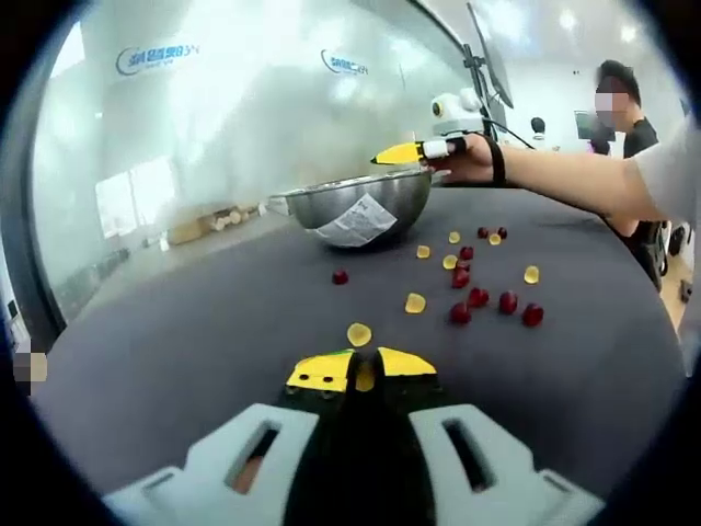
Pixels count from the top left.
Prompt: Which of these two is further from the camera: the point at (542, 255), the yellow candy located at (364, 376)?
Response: the point at (542, 255)

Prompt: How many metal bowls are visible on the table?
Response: One metal bowl

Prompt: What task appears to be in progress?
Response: Picking up small red and yellow pieces, possibly to place them in a bowl

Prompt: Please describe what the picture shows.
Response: The picture shows a wide-angle view of a dark tabletop with small red and yellow pieces scattered near a metal bowl, a yellow-tipped gripper in the foreground, and a person's arm reaching towards the bowl.

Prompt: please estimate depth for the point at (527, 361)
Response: 9.5cm

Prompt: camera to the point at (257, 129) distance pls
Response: 51.6cm

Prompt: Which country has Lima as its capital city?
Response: Peru

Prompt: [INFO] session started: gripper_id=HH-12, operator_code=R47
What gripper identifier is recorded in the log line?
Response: The recorded gripper identifier is HH-12.

